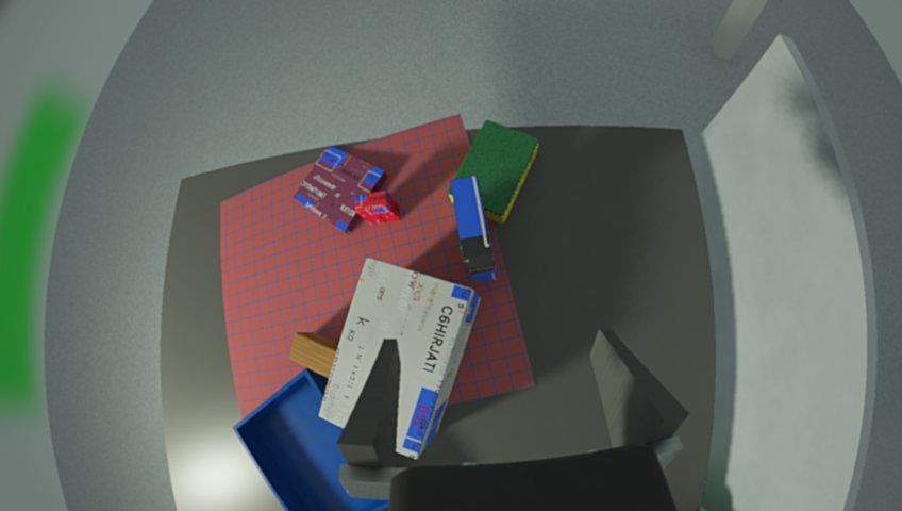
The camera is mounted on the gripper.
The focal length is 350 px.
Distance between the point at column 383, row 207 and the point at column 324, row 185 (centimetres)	12
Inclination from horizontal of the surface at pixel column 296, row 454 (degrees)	0
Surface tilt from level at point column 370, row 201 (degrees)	0
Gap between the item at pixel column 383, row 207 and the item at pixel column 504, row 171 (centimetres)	6
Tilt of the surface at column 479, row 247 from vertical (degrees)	90
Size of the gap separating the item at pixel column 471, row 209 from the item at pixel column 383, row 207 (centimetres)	8
